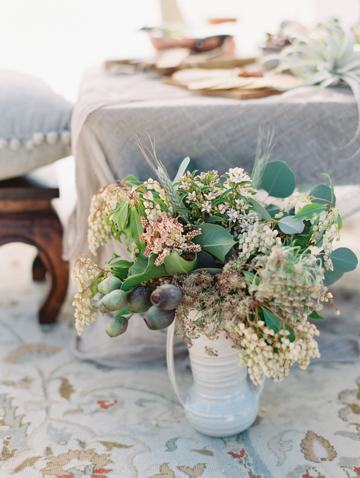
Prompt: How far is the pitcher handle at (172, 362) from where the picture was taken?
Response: 1.112 meters

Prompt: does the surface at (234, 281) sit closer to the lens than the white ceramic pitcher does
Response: yep

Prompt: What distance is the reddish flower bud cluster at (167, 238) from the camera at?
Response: 0.934 meters

